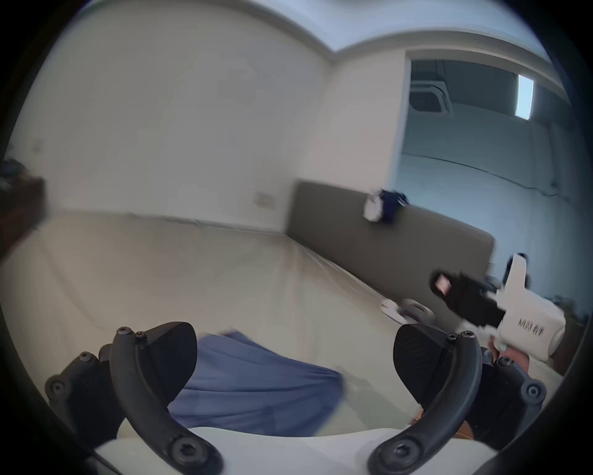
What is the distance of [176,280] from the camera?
20.78 inches

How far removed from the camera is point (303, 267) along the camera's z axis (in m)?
0.98

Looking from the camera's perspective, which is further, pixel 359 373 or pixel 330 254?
pixel 330 254

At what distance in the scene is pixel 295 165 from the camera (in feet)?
4.93

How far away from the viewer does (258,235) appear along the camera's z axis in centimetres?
133.4

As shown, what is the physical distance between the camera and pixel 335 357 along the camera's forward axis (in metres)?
0.42

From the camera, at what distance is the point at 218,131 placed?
3.387 feet

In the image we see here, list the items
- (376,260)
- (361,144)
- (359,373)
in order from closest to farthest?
(359,373) → (376,260) → (361,144)

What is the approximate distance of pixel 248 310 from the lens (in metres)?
0.52

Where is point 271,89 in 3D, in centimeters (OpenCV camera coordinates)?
(-20.9, -120.6, 108.4)

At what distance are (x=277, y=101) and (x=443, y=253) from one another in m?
1.55

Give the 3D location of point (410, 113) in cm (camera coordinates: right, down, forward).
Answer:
(318.9, -350.3, 343.9)

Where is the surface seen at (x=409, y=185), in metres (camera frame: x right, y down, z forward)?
(3.240, -1.514, 4.262)

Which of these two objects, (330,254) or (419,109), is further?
(419,109)

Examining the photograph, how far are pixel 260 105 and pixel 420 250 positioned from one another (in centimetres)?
145.9

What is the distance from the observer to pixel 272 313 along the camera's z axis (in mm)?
545

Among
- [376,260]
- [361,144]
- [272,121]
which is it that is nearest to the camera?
[376,260]

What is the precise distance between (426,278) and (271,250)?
0.89m

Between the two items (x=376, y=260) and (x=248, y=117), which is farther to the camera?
(x=248, y=117)

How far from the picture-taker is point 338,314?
630mm

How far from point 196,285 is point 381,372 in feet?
2.17

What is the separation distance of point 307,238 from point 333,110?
1.15 m

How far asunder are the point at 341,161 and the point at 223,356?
4.338ft
